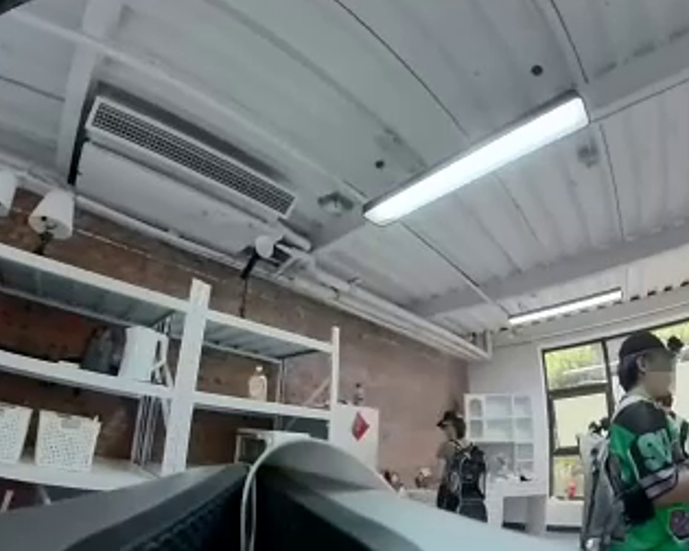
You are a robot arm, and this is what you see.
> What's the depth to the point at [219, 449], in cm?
about 189 centimetres
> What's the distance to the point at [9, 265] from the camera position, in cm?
about 102 centimetres
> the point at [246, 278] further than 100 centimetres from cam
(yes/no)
yes
